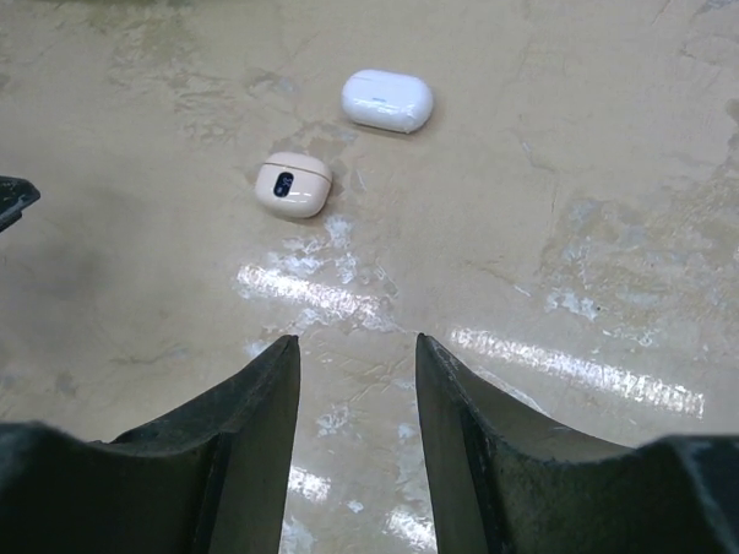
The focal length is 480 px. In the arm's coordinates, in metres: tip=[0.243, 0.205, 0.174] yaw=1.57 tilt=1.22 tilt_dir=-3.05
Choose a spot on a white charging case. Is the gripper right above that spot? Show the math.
White charging case: pixel (381, 99)
Spot straight below the gripper: (427, 398)
Error right in the image ≈ -0.016 m
Error up in the image ≈ 0.198 m
Image right, in the arm's axes = (cos(yaw), sin(yaw)) = (cos(1.57), sin(1.57)) = (0.001, 1.000)
Image up, in the arm's axes = (-sin(yaw), cos(yaw)) = (-1.000, 0.001)
Move = error right · image right + error up · image up = -0.016 · (0.001, 1.000) + 0.198 · (-1.000, 0.001) = (-0.198, -0.016) m
Goal = tip + move = (0.243, 0.205) + (-0.198, -0.016) = (0.045, 0.189) m
Distance to move = √((-0.198)² + (-0.016)²) = 0.199 m
Lined up (within 0.02 m)? 0.199 ≥ 0.02, so no
